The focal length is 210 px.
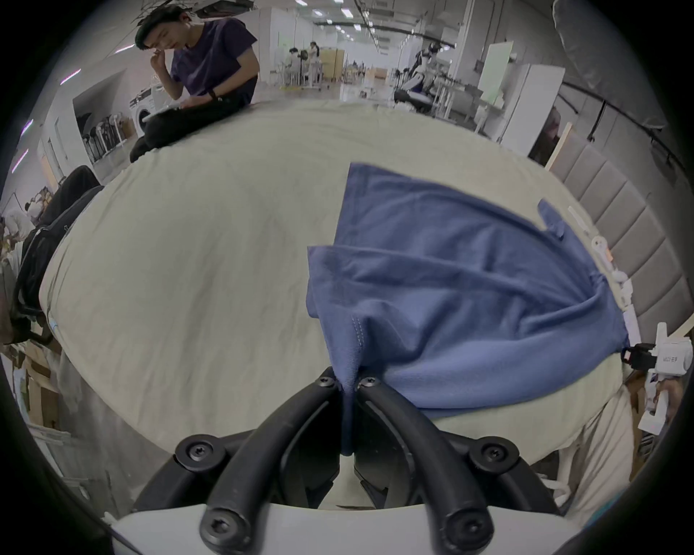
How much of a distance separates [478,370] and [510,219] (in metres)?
0.278

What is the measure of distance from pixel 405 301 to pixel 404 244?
68 mm

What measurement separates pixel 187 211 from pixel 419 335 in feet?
1.054

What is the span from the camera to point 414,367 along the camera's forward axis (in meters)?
0.140

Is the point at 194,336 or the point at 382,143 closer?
the point at 194,336

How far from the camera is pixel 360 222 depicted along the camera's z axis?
0.229 m

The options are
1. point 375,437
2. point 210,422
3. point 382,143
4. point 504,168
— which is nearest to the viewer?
point 375,437

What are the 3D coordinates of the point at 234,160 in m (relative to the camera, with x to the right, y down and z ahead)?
(-0.211, -0.223, 0.309)

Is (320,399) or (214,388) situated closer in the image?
(320,399)

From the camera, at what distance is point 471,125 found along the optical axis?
3033mm

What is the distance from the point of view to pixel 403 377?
5.28 inches

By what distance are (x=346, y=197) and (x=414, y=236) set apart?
0.103 meters

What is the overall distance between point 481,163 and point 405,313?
0.560 metres

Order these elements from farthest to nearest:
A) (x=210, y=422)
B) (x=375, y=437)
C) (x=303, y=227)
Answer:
(x=303, y=227) → (x=210, y=422) → (x=375, y=437)

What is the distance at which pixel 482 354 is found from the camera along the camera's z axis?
0.142 metres

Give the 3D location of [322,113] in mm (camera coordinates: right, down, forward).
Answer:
(-78, -532, 523)

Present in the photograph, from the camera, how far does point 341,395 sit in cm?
9.0

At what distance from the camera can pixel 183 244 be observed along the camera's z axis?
0.192 meters

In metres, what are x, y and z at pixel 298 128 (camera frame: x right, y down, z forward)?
(-0.122, -0.376, 0.418)

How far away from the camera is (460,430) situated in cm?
11.7

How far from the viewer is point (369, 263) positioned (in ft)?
0.603

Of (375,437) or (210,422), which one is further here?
(210,422)

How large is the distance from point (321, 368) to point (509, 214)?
36.9cm
